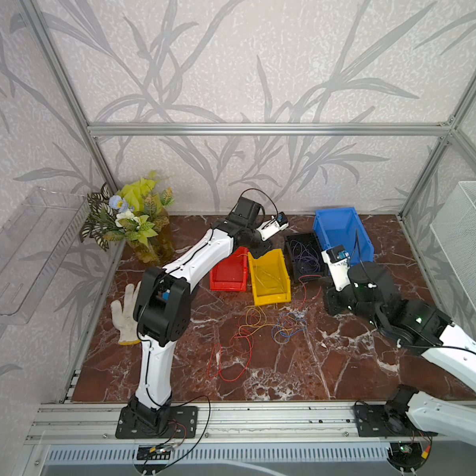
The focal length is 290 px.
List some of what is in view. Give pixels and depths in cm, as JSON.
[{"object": "aluminium front rail", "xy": [71, 422], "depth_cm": 76.8}, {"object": "artificial plant in vase", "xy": [136, 214], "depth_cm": 90.2}]
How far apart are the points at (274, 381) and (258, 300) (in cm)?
23.7
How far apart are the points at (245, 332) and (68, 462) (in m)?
0.529
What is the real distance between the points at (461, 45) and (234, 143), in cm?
70.4
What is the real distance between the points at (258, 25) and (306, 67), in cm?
17.2
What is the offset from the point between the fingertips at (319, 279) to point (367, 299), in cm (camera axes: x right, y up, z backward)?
4.0, -0.7, 20.1
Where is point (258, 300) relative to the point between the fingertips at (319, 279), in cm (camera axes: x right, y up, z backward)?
-14.8, -9.6, -21.0
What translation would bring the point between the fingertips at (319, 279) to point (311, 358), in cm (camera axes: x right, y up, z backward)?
0.4, -24.9, -12.9
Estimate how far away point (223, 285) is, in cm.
95.3
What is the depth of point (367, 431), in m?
0.734
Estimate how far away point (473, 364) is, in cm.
44.0
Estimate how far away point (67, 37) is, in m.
0.777
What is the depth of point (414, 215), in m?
1.220
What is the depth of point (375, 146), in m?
1.049
